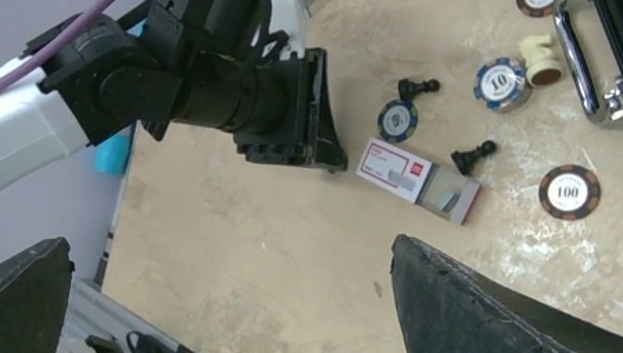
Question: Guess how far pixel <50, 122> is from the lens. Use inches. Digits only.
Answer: 14.1

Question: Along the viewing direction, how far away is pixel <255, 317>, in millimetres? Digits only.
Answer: 623

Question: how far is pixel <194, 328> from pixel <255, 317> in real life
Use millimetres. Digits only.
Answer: 100

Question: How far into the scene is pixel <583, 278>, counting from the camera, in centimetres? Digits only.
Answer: 43.8

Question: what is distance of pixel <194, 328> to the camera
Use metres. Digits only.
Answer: 0.682

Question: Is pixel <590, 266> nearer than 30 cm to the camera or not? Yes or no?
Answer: no

